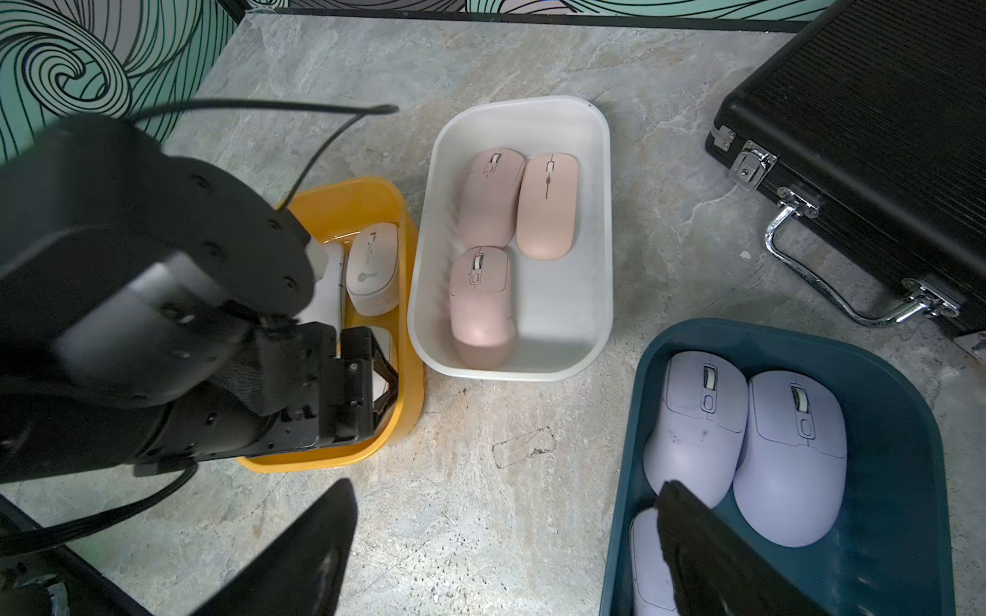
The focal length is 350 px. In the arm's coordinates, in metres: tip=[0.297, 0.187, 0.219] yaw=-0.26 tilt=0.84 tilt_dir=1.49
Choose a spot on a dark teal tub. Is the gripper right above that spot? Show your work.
Dark teal tub: at (896, 426)
Going straight down, the gripper lands at: (549, 464)
Gap right in the picture: about 0.219 m
Gap up in the picture: about 0.024 m
Picture right, in the arm's axes = (cos(yaw), sin(yaw)) = (cos(-0.26), sin(-0.26)) = (0.966, -0.257)
Picture up, in the arm's axes = (-sin(yaw), cos(yaw)) = (0.257, 0.966)
Move = gap right * picture right + gap up * picture up = 0.219 * (0.966, -0.257) + 0.024 * (0.257, 0.966) = (0.218, -0.033) m
Goal = tip + move = (0.297, 0.187) + (0.218, -0.033) = (0.515, 0.154) m
Length of the move = sqrt(0.218^2 + (-0.033)^2) = 0.220 m
Lined up (within 0.02 m)? 0.220 >= 0.02, so no
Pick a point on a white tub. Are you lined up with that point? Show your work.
White tub: at (560, 320)
Going straight down, the gripper lands at: (549, 464)
Gap right in the picture: about 0.015 m
Gap up in the picture: about 0.117 m
Picture right, in the arm's axes = (cos(yaw), sin(yaw)) = (cos(-0.26), sin(-0.26)) = (0.966, -0.257)
Picture up, in the arm's axes = (-sin(yaw), cos(yaw)) = (0.257, 0.966)
Move = gap right * picture right + gap up * picture up = 0.015 * (0.966, -0.257) + 0.117 * (0.257, 0.966) = (0.045, 0.109) m
Goal = tip + move = (0.297, 0.187) + (0.045, 0.109) = (0.342, 0.296) m
Length of the move = sqrt(0.045^2 + 0.109^2) = 0.118 m
Lined up (within 0.02 m)? 0.118 >= 0.02, so no
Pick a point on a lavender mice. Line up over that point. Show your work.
Lavender mice: at (694, 422)
Going straight down, the gripper lands at: (549, 464)
Gap right in the picture: about 0.105 m
Gap up in the picture: about 0.029 m
Picture right, in the arm's axes = (cos(yaw), sin(yaw)) = (cos(-0.26), sin(-0.26)) = (0.966, -0.257)
Picture up, in the arm's axes = (-sin(yaw), cos(yaw)) = (0.257, 0.966)
Move = gap right * picture right + gap up * picture up = 0.105 * (0.966, -0.257) + 0.029 * (0.257, 0.966) = (0.109, 0.001) m
Goal = tip + move = (0.297, 0.187) + (0.109, 0.001) = (0.406, 0.188) m
Length of the move = sqrt(0.109^2 + 0.001^2) = 0.109 m
Lined up to begin with (within 0.02 m)? 0.109 >= 0.02, so no
